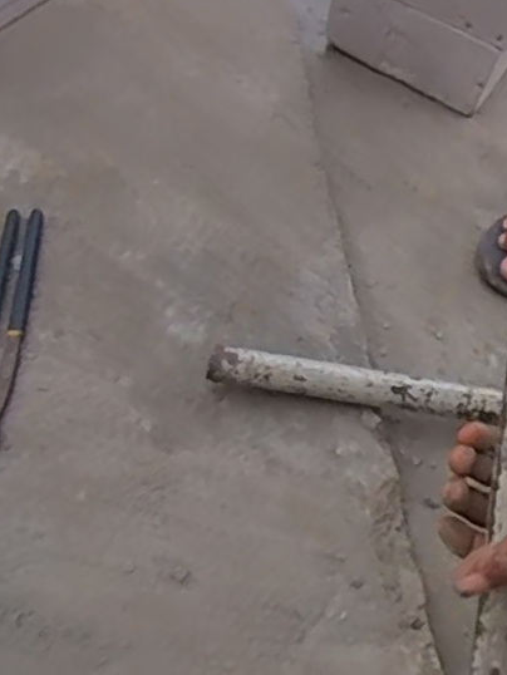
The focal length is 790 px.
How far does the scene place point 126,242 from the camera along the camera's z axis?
30.05 inches

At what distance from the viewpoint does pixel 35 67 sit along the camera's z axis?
0.872 meters

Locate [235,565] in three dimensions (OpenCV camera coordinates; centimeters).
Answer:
(-1.4, 17.7, 61.4)

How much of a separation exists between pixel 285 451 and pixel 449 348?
0.664ft

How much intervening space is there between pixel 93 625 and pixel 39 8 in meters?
0.689

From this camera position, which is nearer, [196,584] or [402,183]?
[196,584]

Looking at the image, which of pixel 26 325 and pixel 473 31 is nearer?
pixel 26 325

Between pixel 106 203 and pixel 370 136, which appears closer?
pixel 106 203

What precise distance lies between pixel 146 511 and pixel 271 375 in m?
0.151

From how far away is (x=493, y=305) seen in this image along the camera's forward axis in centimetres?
78.8

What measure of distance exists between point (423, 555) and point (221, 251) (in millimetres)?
330

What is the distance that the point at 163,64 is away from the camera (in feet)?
2.902

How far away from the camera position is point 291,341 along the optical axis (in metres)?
0.722

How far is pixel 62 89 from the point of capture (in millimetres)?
862

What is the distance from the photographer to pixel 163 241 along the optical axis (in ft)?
2.515

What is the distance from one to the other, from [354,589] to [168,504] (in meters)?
0.160

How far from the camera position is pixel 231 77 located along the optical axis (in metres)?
0.887

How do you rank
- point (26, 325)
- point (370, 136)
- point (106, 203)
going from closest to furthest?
point (26, 325) → point (106, 203) → point (370, 136)

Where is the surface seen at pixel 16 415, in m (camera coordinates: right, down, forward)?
(-0.203, 0.067, 0.673)

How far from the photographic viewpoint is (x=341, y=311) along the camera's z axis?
0.739 metres

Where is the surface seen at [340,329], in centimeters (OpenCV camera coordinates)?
(7.9, -0.7, 72.9)

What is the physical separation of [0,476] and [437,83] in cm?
63.2

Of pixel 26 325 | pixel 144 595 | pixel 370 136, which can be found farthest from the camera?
pixel 370 136
